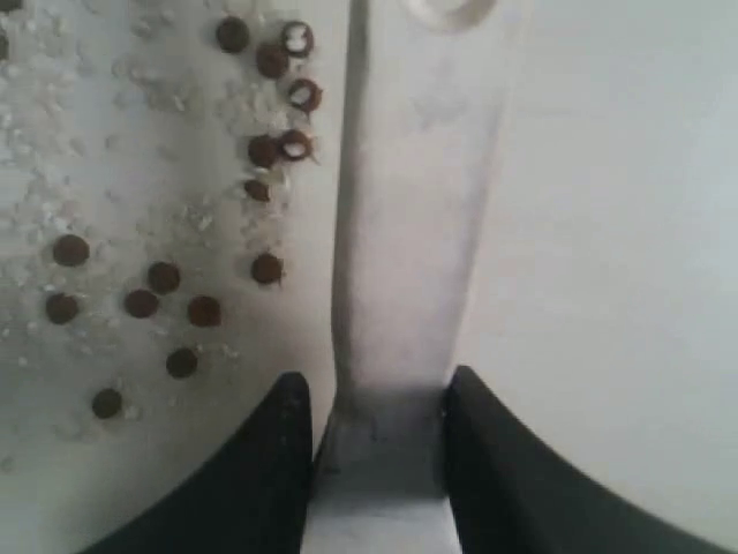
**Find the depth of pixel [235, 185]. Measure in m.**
Roughly 0.142 m.

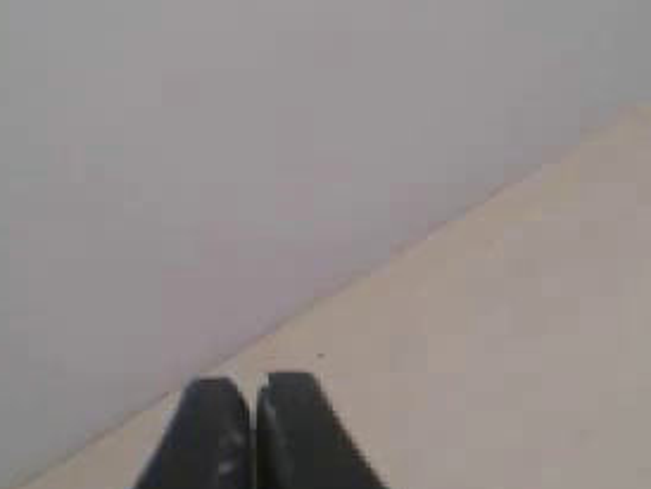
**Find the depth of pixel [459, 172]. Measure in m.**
Roughly 0.688 m.

